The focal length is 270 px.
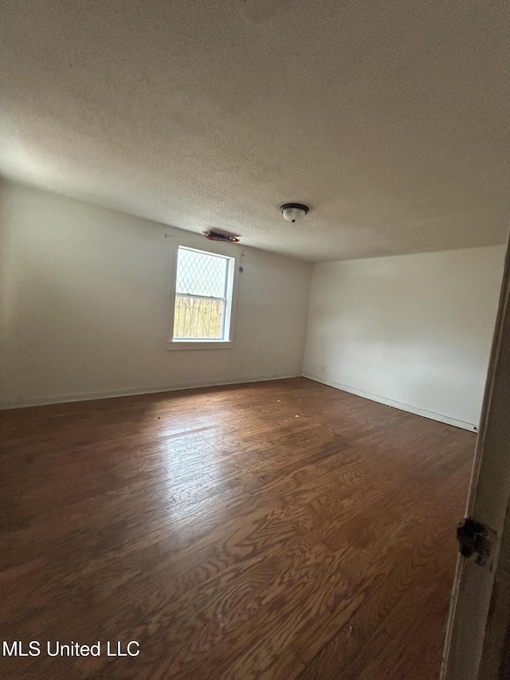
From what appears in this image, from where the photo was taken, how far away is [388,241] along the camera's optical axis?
11.4 ft

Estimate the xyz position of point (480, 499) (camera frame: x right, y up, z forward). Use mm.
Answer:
(356, -251, 420)

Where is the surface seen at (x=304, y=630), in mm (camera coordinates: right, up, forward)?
(197, -1164, 1068)

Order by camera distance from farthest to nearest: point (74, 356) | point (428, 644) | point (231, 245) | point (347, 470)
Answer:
point (231, 245), point (74, 356), point (347, 470), point (428, 644)

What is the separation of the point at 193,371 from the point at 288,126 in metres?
3.39

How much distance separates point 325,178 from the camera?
204cm

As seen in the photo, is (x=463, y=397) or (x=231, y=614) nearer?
(x=231, y=614)

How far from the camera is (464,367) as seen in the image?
3428 millimetres

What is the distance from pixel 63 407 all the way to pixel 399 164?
389 cm

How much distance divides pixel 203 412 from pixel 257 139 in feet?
9.00

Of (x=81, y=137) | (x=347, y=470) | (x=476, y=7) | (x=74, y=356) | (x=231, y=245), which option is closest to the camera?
(x=476, y=7)

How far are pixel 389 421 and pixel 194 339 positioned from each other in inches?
118

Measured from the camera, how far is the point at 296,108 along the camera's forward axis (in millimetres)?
1382

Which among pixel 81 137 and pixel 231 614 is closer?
pixel 231 614

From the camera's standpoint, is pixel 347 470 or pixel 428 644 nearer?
pixel 428 644

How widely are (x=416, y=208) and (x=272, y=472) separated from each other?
2.62 m

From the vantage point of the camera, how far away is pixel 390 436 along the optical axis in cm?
301

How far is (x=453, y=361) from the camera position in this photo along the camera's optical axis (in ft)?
11.6

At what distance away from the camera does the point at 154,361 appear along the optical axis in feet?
12.5

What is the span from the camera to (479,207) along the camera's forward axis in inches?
89.4

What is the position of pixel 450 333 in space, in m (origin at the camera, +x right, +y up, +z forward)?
(2.60, 0.08, 3.54)

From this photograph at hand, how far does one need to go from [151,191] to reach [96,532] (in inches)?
107

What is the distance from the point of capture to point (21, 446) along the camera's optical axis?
2.17 metres
